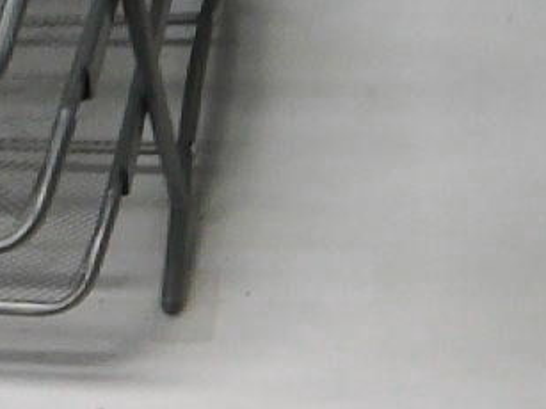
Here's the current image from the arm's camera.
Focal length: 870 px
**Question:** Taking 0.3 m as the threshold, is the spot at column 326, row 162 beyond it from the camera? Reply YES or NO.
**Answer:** YES

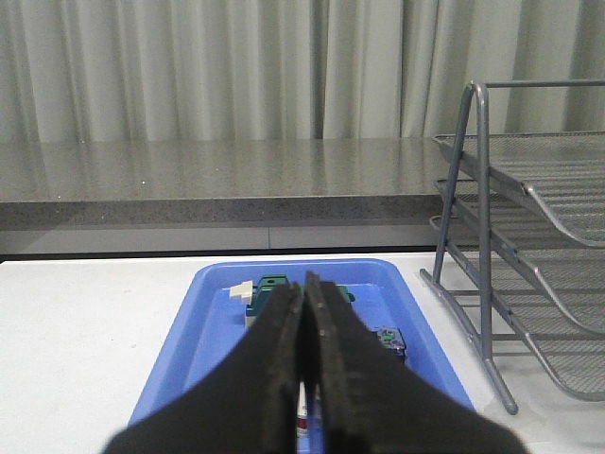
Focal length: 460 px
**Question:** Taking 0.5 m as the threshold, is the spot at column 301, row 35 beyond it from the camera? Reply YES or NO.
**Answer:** YES

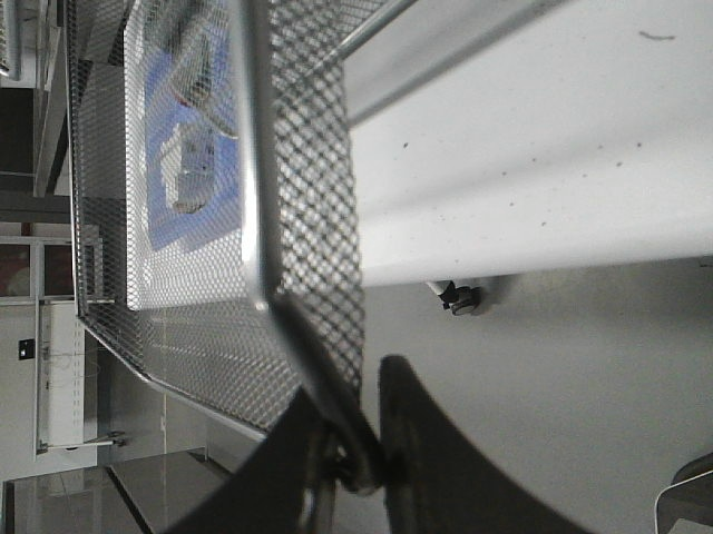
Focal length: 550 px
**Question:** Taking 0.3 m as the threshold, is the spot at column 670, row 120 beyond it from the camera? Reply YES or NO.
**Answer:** NO

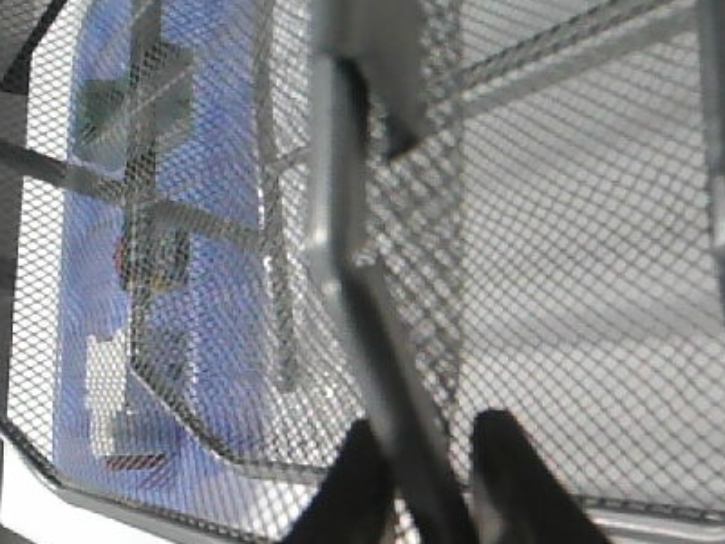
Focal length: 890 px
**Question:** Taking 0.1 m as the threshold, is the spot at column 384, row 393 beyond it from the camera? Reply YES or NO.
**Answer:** NO

